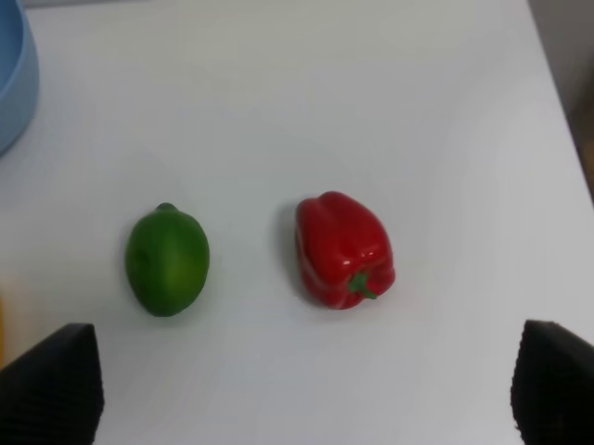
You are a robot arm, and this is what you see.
How far away from the viewer does the lime at (x=166, y=260) sit? -> 411 millimeters
If I'm looking through this camera, how far away is the spot at (x=434, y=140)? -> 506 millimeters
For this image, determine the depth of the spot at (x=470, y=55). -> 538 millimeters
In terms of distance to the camera, which is greater: the spot at (x=214, y=397) or the spot at (x=530, y=137)? -> The spot at (x=530, y=137)
